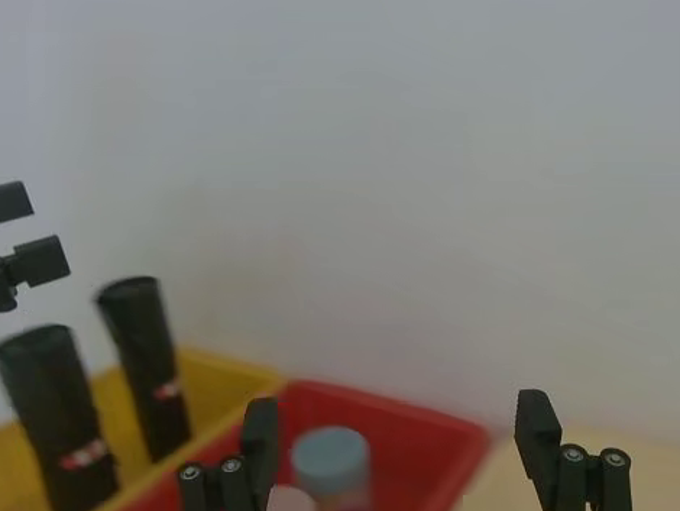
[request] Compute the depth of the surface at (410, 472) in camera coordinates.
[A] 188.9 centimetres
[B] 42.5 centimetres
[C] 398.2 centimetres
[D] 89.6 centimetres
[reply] [B]
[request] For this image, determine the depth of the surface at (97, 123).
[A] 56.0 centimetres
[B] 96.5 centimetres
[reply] [A]
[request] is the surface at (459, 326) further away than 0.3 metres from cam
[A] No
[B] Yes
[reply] [B]
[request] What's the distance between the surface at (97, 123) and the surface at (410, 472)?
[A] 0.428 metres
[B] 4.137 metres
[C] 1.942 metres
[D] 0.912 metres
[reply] [A]
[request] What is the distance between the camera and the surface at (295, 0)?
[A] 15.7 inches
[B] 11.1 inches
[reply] [A]
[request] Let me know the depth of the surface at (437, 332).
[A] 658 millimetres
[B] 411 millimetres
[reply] [B]
